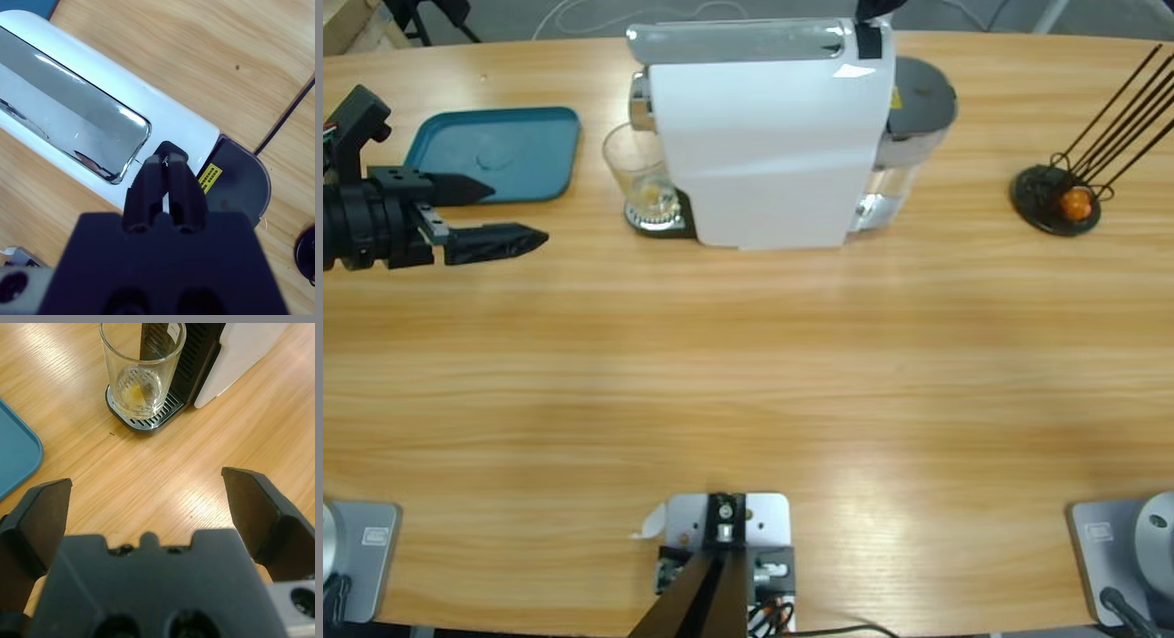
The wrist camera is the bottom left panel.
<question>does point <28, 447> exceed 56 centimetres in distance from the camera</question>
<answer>no</answer>
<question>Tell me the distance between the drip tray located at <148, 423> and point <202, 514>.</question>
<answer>roughly 13.0 centimetres</answer>
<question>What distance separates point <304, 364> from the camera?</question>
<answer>roughly 34.9 centimetres</answer>
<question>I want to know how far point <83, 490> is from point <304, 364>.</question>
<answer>roughly 41.2 centimetres</answer>
